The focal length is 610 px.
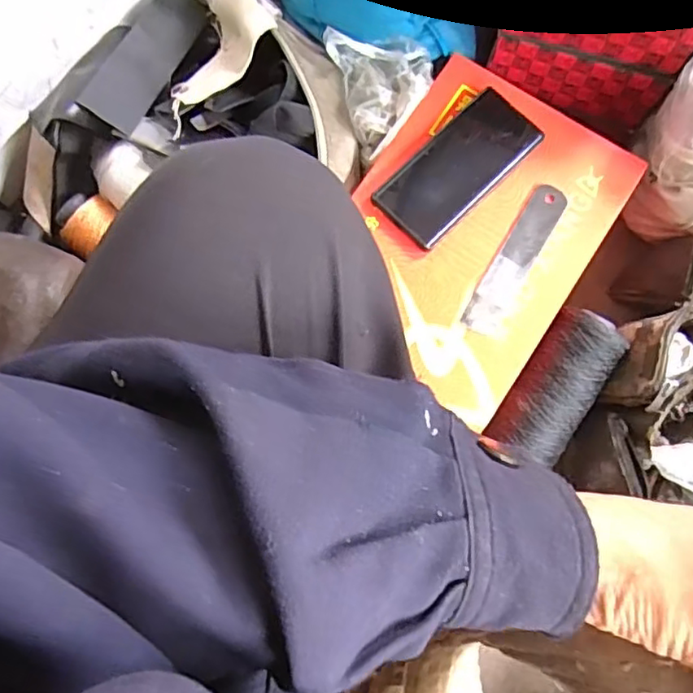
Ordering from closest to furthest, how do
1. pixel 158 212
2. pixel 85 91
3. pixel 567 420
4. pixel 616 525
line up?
pixel 616 525 < pixel 158 212 < pixel 85 91 < pixel 567 420

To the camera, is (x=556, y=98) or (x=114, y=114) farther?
(x=556, y=98)

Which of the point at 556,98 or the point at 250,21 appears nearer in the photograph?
the point at 250,21

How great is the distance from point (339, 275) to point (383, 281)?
4.3cm

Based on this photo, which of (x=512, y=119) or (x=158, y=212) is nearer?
(x=158, y=212)

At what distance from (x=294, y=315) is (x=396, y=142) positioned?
35.1cm

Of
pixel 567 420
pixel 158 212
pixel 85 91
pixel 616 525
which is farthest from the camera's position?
pixel 567 420

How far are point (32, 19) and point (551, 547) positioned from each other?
0.588 metres

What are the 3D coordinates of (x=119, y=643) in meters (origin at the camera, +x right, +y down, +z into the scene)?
(-0.059, 0.078, 0.158)

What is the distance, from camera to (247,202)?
261mm

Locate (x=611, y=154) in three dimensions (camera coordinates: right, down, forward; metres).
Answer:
(0.242, -0.176, 0.553)

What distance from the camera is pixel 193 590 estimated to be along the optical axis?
0.178m

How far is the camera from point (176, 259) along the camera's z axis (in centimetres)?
24.8

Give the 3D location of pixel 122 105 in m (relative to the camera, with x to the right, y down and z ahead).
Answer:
(-0.193, -0.208, 0.522)

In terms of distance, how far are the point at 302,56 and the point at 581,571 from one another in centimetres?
50.5

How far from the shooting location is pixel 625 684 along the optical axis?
0.260 metres

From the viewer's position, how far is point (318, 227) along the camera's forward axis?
266 mm

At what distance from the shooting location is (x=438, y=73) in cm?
57.0

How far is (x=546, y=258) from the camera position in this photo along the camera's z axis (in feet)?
1.792

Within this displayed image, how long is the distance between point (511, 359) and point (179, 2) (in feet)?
1.489

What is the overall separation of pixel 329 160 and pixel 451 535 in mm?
415

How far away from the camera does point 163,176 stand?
273 millimetres

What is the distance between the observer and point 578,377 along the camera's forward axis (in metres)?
0.548
